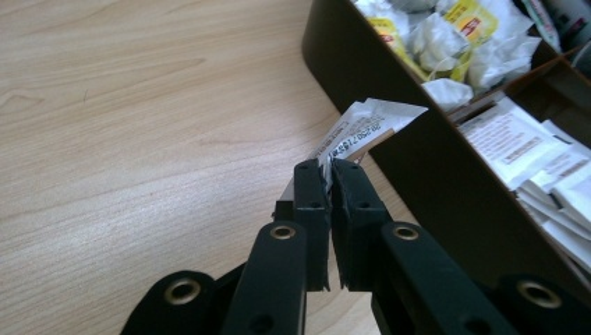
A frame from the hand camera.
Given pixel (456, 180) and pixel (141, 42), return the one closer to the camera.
pixel (456, 180)

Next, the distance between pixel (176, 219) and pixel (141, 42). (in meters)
0.121

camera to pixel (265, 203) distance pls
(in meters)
0.167

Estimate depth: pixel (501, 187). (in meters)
0.125

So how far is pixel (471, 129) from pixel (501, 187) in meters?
0.075

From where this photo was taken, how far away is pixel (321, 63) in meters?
0.198

